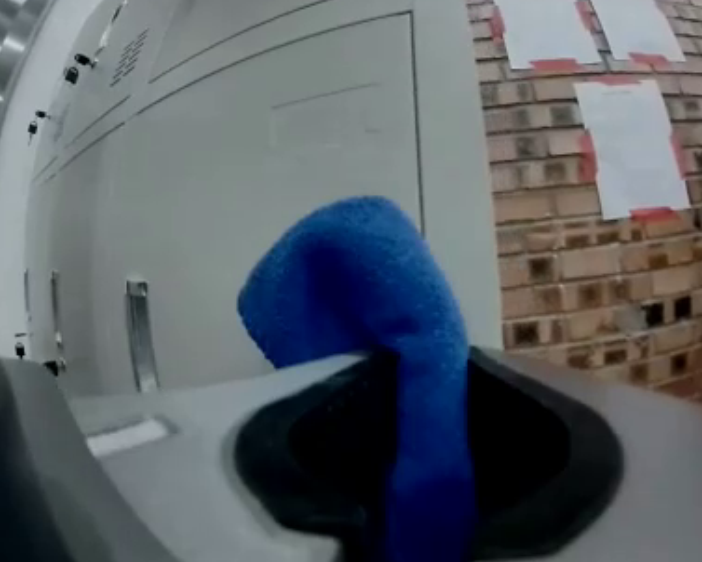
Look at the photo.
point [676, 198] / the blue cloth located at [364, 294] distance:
66.7 cm.
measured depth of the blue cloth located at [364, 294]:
10.4 cm.
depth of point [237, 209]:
16.5 cm.
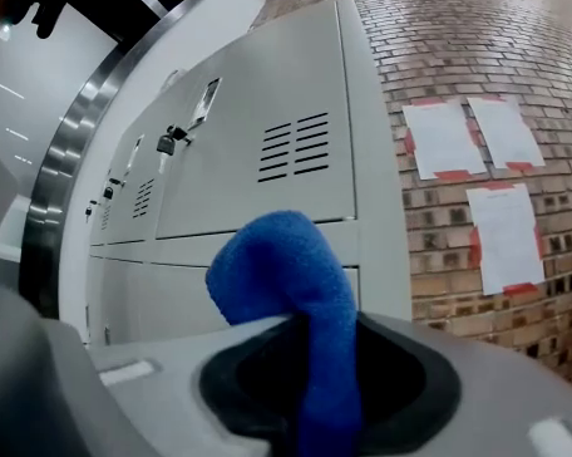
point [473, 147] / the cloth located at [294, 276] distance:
68.6 cm.
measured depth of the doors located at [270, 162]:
17.0 cm.
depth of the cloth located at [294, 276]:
9.9 cm.
